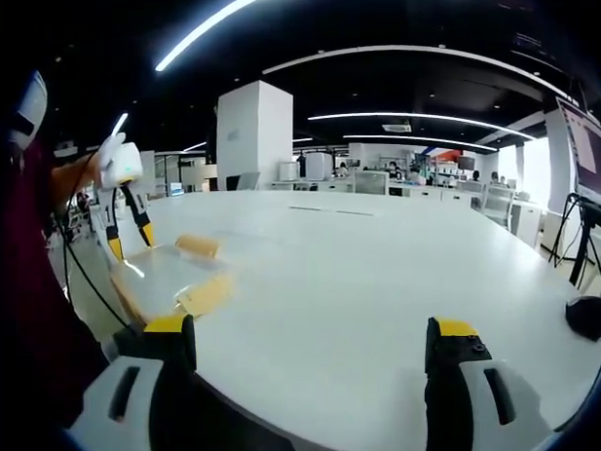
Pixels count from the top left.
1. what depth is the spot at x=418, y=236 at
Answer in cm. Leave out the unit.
37.9
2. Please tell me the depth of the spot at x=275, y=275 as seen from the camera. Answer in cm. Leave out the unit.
25.2
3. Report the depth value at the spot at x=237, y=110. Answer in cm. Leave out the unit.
312.2
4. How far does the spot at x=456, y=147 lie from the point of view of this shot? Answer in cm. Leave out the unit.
452.8
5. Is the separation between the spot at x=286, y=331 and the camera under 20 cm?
yes
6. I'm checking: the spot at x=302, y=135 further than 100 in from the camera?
yes
